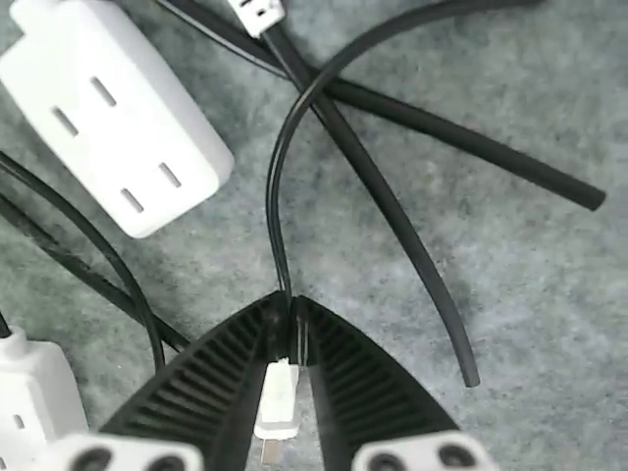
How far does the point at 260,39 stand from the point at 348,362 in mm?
79

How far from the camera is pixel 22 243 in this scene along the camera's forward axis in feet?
0.46

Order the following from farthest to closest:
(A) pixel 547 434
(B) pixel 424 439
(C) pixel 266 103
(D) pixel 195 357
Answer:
(A) pixel 547 434 → (C) pixel 266 103 → (D) pixel 195 357 → (B) pixel 424 439

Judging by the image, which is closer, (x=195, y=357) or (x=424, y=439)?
(x=424, y=439)

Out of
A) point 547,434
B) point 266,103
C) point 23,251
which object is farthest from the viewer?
point 547,434

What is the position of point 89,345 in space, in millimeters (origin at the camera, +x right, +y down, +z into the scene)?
(-77, 40, 158)

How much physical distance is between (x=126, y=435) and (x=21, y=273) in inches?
3.68

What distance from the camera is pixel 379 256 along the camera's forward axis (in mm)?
137

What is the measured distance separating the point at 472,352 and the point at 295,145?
8.6cm

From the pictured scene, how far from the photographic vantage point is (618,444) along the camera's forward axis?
0.561 feet

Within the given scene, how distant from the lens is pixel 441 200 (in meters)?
0.13

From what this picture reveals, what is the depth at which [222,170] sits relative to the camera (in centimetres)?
11.3

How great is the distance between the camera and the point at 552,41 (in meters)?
0.11

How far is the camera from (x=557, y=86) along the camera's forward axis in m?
0.11

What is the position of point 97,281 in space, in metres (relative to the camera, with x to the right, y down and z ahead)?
(-0.067, 0.016, 0.142)

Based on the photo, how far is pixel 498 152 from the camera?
11.7 centimetres

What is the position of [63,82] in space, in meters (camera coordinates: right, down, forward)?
(-0.056, -0.034, 0.102)

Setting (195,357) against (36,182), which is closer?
(195,357)

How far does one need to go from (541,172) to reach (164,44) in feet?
0.34

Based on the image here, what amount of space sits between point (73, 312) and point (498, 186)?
5.56 inches

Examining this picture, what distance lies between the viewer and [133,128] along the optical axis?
0.10 metres

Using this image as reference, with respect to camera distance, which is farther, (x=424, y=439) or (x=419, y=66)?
(x=419, y=66)

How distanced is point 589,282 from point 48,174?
16.8cm
